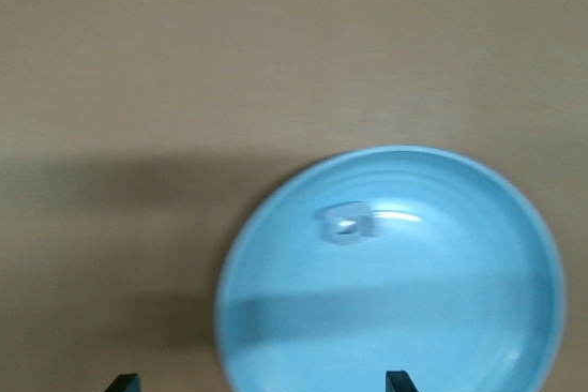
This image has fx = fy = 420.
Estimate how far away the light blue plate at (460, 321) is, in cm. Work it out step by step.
True span ≈ 19.8 cm
Edges: (221, 359), (557, 251)
Span in pixels = √((557 - 221)² + (359 - 251)²) = 353 px
Depth = focal length × true span / span in pixels = 420 × 19.8 / 353 = 23.6 cm
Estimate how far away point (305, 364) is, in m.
0.256
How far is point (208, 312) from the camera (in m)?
0.253
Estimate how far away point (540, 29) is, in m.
0.237
